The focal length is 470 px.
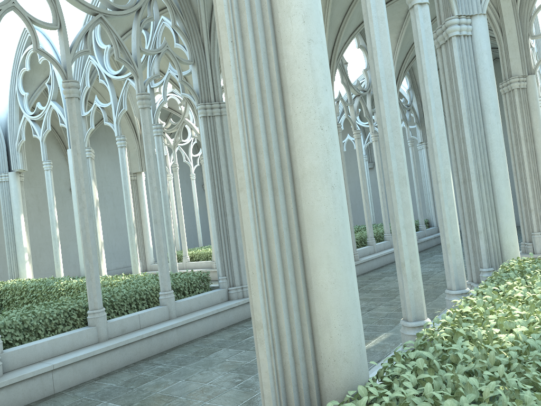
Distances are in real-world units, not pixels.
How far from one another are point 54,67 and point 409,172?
1789cm

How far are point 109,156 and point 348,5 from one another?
13899 millimetres

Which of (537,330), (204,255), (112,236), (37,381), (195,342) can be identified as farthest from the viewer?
(112,236)

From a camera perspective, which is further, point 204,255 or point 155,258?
point 155,258

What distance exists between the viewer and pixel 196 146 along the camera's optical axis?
26.4m

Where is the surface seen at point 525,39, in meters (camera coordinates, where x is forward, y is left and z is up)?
(9.87, -5.38, 3.43)

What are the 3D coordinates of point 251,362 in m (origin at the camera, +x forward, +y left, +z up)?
(5.89, 0.24, -2.01)

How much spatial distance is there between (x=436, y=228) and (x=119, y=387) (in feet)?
51.4

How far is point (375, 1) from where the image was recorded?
3902 mm

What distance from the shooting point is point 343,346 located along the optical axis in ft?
7.52

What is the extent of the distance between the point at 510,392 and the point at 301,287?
1.05 m

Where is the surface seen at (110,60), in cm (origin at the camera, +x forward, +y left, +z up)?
(1544, 527, 471)

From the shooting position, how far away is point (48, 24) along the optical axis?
6599mm

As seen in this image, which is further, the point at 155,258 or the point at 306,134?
the point at 155,258

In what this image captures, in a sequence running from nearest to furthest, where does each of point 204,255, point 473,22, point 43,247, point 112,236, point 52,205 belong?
point 473,22 < point 52,205 < point 204,255 < point 43,247 < point 112,236

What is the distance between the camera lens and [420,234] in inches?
677

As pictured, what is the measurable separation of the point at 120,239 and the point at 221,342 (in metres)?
16.0

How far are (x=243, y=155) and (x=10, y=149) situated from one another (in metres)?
13.5

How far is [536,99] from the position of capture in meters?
9.77

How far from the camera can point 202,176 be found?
87.0 feet

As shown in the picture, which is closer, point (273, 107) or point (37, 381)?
point (273, 107)

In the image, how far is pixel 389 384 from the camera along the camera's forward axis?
2.40 meters

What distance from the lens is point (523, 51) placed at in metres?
9.81
